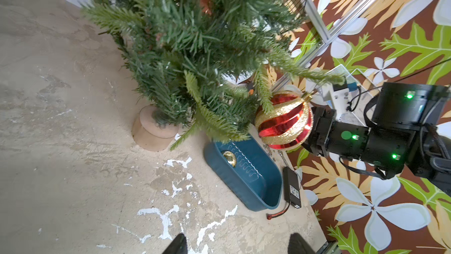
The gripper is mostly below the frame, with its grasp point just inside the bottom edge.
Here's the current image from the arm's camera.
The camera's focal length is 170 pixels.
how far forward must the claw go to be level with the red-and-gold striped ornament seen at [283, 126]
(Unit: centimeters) 13.2 cm
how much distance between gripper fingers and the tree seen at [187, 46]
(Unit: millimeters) 161 mm
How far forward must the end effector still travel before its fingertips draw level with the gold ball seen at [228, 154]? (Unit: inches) 12.3 in
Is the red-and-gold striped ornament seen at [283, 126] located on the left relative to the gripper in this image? No
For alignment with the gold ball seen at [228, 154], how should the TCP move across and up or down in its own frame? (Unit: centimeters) Left: 2.5 cm and down: 11.8 cm
